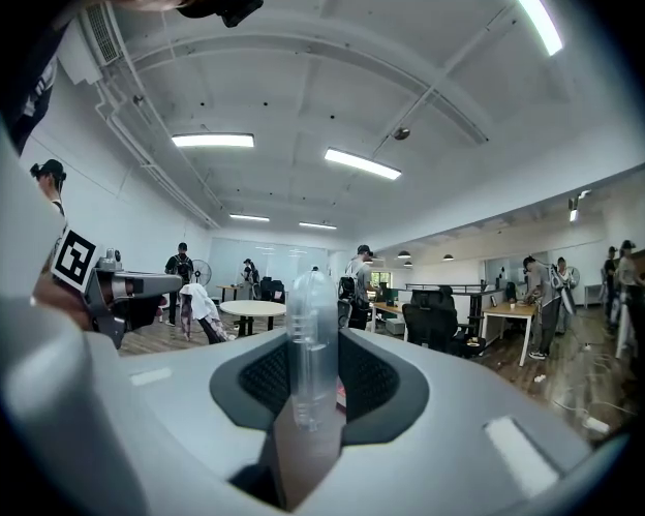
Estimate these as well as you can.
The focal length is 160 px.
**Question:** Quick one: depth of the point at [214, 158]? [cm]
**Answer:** 280.3 centimetres.

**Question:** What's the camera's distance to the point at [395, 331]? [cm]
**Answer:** 299.0 centimetres.

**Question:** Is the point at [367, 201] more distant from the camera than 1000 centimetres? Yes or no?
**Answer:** No.

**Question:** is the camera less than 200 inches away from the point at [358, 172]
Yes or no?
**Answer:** Yes.

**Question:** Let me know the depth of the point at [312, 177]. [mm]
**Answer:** 3675 millimetres.

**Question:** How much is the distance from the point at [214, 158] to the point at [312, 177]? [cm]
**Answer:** 242.0 centimetres.

